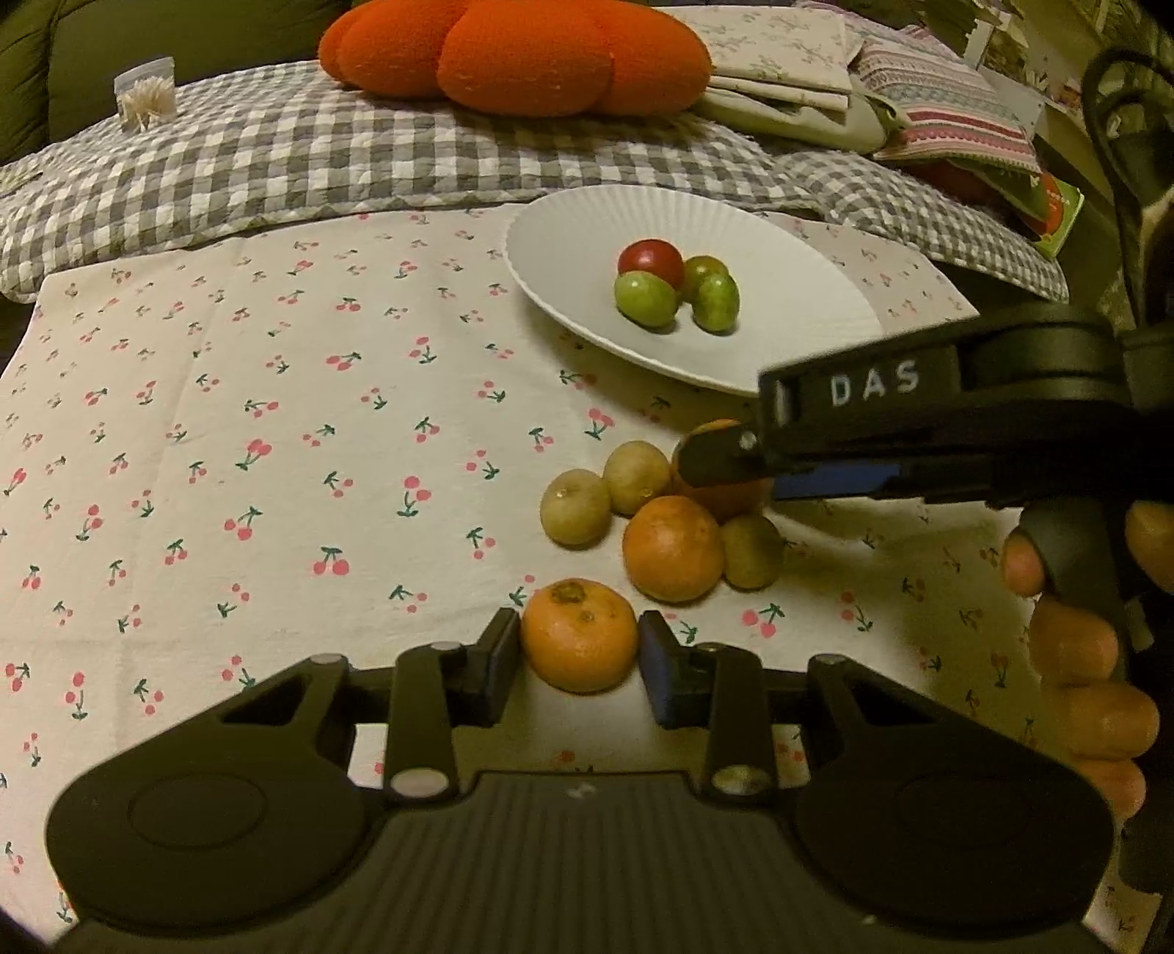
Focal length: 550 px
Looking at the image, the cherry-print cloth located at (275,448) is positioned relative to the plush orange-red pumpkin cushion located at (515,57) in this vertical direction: down.
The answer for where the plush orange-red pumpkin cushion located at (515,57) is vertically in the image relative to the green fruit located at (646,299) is up.
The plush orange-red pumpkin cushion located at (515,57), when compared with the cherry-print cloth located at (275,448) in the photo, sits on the right.
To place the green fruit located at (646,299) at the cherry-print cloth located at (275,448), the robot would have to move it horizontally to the left in the image.
